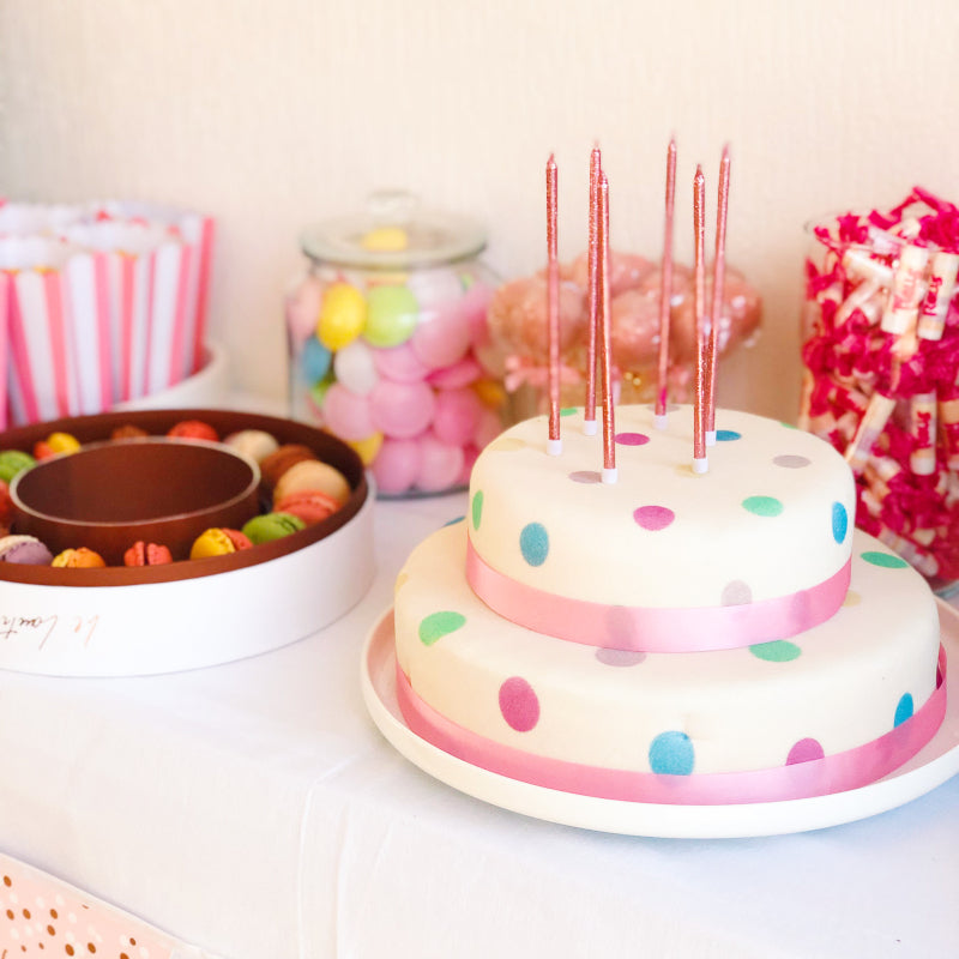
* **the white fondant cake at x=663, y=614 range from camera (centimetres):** 84.4
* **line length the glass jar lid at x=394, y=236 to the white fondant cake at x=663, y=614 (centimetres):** 44.2
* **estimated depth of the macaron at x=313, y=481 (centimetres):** 111.2
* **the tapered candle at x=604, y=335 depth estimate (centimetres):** 87.8
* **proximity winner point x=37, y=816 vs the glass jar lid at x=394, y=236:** point x=37, y=816
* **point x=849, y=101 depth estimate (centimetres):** 108.0
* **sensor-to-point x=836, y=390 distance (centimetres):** 99.6
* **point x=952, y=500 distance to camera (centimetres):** 98.2
